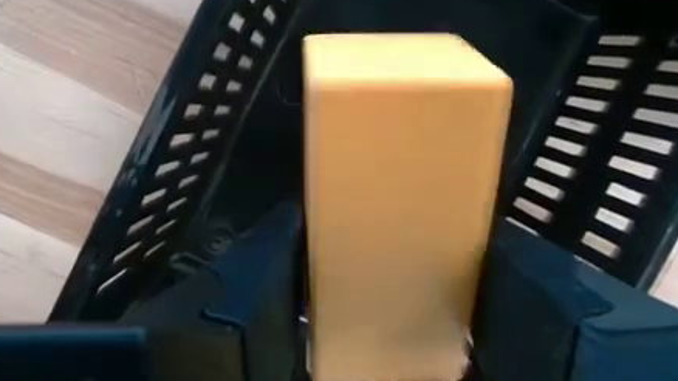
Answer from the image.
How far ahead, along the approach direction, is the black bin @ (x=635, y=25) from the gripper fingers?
0.045 metres.
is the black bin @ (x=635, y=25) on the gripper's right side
Yes.
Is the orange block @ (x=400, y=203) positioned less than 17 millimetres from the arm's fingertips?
No.
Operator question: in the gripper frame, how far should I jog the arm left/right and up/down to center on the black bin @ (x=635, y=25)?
Right 0.073 metres, up 0.036 metres.
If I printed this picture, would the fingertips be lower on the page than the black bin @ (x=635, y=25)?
Yes.
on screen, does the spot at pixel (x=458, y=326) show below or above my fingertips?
Below.
